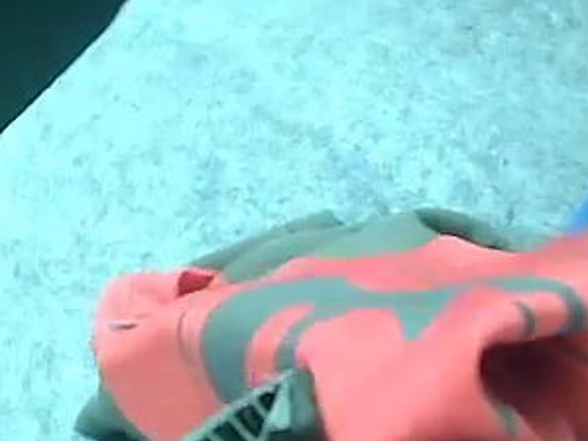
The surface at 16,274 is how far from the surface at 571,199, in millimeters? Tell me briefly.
The distance separating the surface at 571,199 and the surface at 16,274 is roughly 237 millimeters.

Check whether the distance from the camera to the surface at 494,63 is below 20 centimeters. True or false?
False

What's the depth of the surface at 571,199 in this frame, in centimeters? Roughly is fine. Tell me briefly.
Measured from the camera, the surface at 571,199 is 35 centimeters away.

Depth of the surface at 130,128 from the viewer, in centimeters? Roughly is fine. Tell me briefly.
Looking through the camera, the surface at 130,128 is about 41 centimeters away.

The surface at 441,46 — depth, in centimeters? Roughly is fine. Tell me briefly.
The estimated depth of the surface at 441,46 from the camera is 38 centimeters.

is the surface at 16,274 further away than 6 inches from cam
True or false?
True

